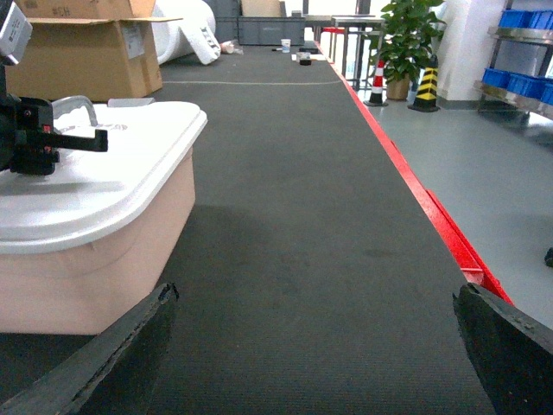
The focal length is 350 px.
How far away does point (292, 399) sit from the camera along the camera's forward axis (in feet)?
0.98

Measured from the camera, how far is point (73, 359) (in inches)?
2.84

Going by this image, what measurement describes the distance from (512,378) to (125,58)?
129.7cm

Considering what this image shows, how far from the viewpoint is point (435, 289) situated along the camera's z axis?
1.337ft

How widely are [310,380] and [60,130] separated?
37.9 cm

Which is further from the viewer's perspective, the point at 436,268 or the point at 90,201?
the point at 436,268

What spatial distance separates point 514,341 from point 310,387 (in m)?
0.26

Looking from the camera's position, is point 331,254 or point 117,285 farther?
point 331,254

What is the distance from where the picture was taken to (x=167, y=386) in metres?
0.31

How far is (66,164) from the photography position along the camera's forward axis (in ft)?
1.05

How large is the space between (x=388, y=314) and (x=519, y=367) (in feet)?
1.03

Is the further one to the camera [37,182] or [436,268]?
[436,268]

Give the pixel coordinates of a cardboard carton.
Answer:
(83,48)

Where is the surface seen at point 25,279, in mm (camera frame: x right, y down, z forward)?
(-208, 52, 279)

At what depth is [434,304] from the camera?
15.24 inches

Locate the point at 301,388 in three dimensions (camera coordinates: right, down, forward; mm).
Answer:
(17, 155, 307)

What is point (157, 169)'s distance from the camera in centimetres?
32.8

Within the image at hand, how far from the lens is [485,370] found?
0.09m
